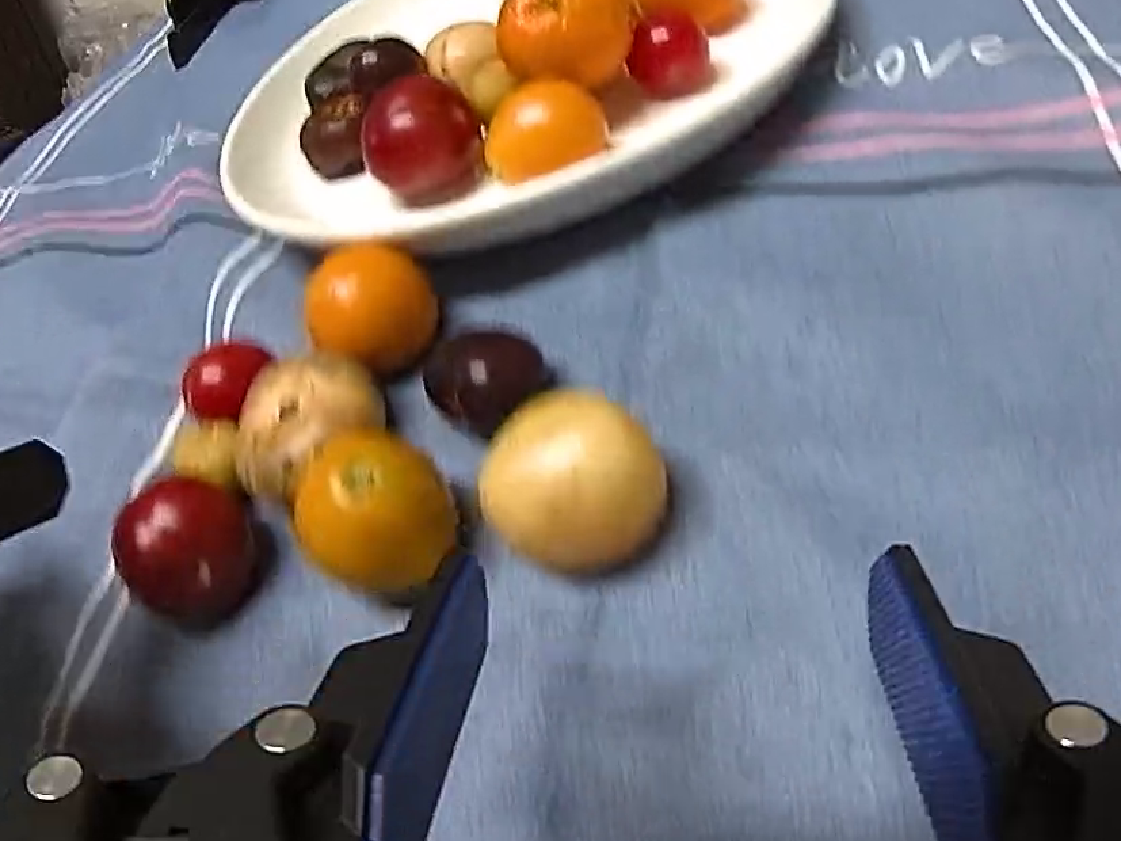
### If a curtain were drawn across the photo starting from the right edge, would the smaller orange near [366, 299] be hidden before the centre is?
no

### Imagine a barrier running down the right edge of the frame. Which would be nearer to it sideways, the pale yellow fruit near [576, 489] or the smaller orange near [366, 299]?
the pale yellow fruit

